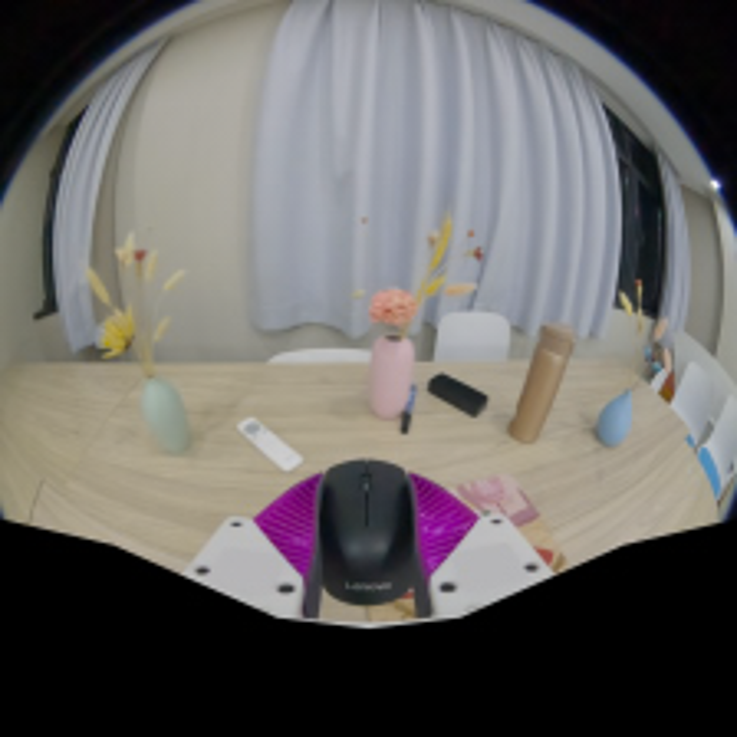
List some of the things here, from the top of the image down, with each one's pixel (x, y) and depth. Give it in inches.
pink flower: [389, 307]; 14.8 in
white chair: [462, 337]; 41.7 in
brown bottle: [554, 343]; 14.5 in
pink vase: [393, 356]; 17.7 in
white chair: [317, 356]; 28.1 in
light green vase: [162, 406]; 12.9 in
white remote control: [261, 435]; 17.2 in
pink booklet: [501, 495]; 14.0 in

